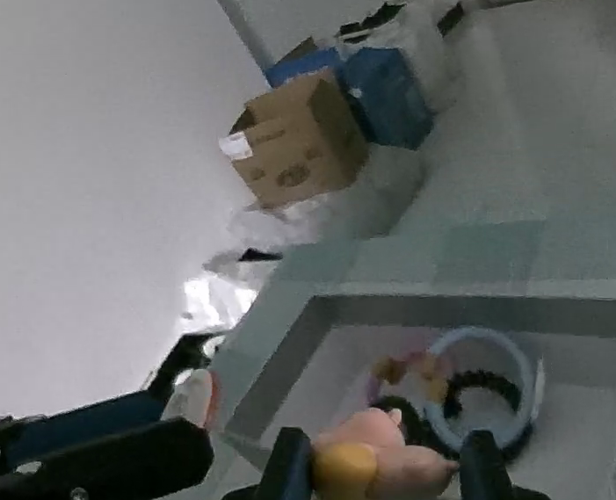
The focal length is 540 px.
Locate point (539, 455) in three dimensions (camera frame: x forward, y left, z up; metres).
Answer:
(0.215, -0.102, -0.092)

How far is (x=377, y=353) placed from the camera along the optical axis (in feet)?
0.999

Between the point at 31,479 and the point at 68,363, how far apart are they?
1040 mm

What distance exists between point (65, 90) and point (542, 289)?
105.7 centimetres

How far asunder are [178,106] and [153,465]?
121.3 centimetres

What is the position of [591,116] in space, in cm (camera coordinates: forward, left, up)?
(119.2, -69.2, 35.1)

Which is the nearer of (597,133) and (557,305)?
(557,305)

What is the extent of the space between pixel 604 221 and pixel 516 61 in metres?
1.577

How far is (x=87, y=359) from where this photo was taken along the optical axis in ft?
3.474

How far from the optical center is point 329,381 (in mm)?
306

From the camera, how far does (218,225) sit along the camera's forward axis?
1.313 meters

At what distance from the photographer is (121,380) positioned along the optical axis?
1.111m

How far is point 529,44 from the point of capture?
69.20 inches

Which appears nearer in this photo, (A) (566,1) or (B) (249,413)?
(B) (249,413)

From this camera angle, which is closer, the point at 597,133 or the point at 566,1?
the point at 597,133

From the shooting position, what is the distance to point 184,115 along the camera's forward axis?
49.37 inches

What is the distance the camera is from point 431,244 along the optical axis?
15.36 inches

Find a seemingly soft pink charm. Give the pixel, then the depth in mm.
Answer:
(379,460), 111 mm
